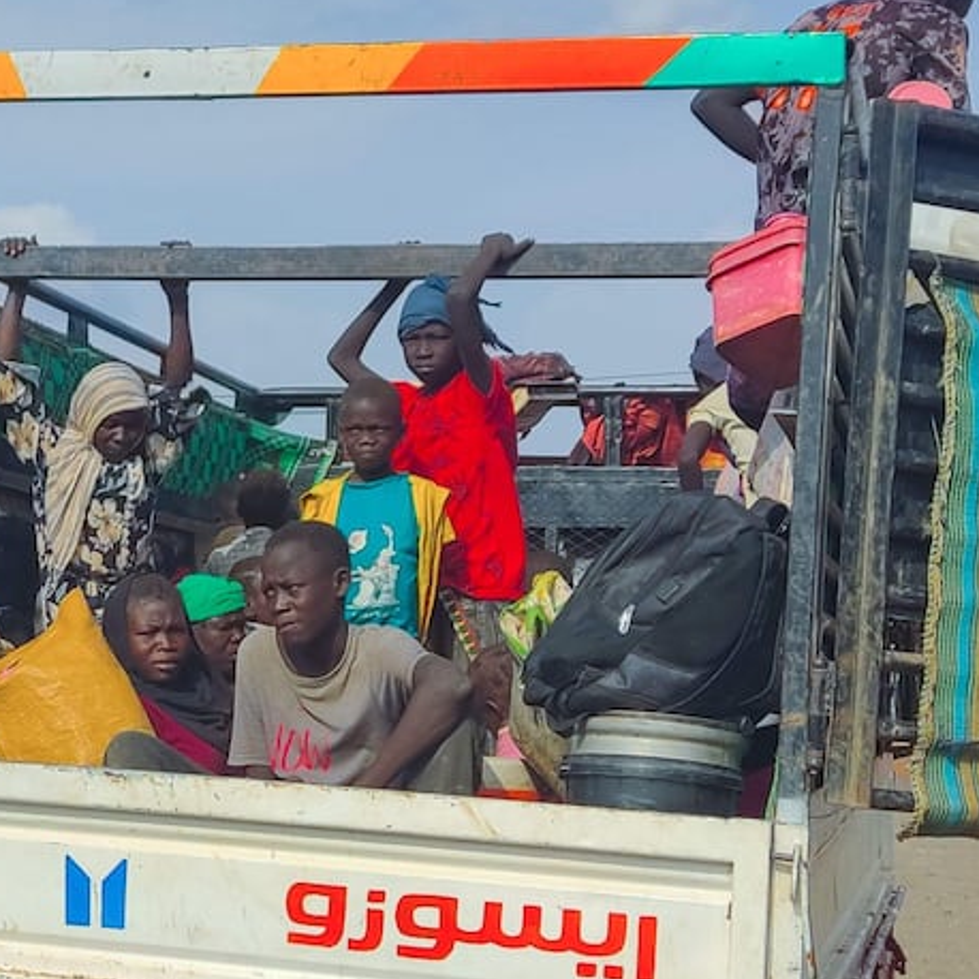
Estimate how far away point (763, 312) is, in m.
2.971
